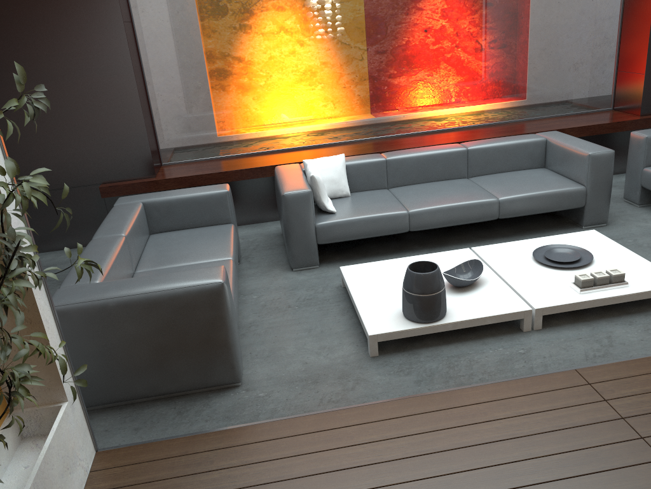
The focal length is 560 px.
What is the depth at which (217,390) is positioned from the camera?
3154 millimetres

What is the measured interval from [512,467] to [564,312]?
57.0 inches

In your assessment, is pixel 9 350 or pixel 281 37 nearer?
pixel 9 350

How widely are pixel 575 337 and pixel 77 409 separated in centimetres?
272

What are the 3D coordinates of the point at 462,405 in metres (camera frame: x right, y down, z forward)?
(0.69, 0.81, 2.83)

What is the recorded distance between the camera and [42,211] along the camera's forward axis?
5.35m

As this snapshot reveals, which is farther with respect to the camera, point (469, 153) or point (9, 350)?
point (469, 153)

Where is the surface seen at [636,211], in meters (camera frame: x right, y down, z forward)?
(2.80, -0.30, 5.06)

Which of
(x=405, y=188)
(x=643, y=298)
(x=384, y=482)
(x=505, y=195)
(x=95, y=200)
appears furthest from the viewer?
(x=95, y=200)

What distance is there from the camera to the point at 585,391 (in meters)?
2.84

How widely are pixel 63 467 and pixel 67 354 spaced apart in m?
0.48

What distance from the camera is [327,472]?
8.21 feet

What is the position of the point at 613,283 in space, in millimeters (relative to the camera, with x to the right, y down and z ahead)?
(1790, 243, 3507)

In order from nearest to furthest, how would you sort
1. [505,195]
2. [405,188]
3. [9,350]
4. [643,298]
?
[9,350], [643,298], [505,195], [405,188]

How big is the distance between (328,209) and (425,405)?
2065 mm

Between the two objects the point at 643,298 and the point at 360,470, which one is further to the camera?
the point at 643,298

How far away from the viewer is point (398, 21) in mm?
5650

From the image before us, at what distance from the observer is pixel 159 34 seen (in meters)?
5.37

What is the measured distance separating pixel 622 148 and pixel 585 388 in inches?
158

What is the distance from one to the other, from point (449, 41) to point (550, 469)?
4.57 meters

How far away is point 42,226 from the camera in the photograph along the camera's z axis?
5.40 meters

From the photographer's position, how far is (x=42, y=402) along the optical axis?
2.50 meters

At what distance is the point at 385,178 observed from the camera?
16.7 feet
